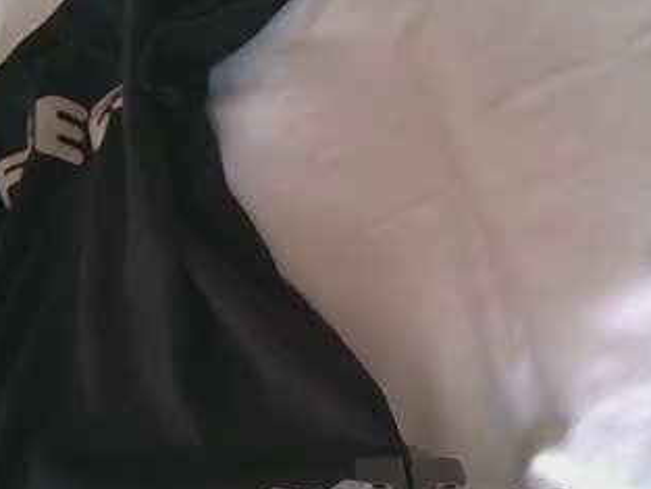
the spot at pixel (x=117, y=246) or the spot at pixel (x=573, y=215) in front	The spot at pixel (x=573, y=215).
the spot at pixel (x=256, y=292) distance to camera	33.6 cm.
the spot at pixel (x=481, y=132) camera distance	31.6 cm.
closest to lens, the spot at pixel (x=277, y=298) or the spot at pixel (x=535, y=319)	The spot at pixel (x=535, y=319).
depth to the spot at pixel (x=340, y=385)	28.1 cm.
